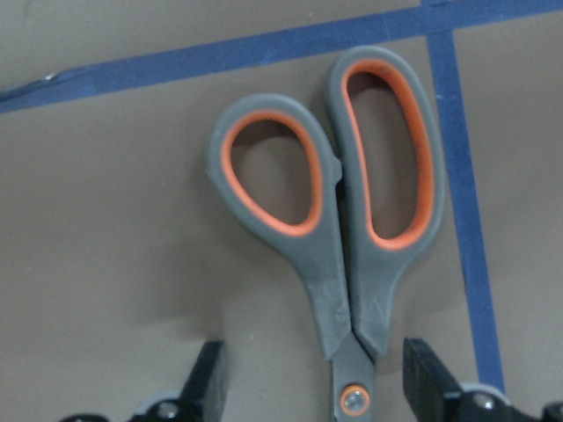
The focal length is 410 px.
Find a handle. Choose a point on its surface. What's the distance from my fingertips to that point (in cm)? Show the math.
Where the fingertips would meet: pixel (313, 359), depth ~ 16.0 cm
Handle: pixel (378, 261), depth ~ 13.9 cm
Forward = object depth - fingertip depth = 13.9 - 16.0 = -2.1 cm
Right of the fingertips ~ 2.0 cm
Down from the fingertips ~ -4.1 cm
Total distance = sqrt(forward**2 + right**2 + down**2) = sqrt((-2.1)**2 + 2.0**2 + (-4.1)**2) = 5.0 cm
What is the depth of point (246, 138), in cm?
14.2
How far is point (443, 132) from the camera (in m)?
0.15
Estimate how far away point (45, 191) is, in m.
0.14
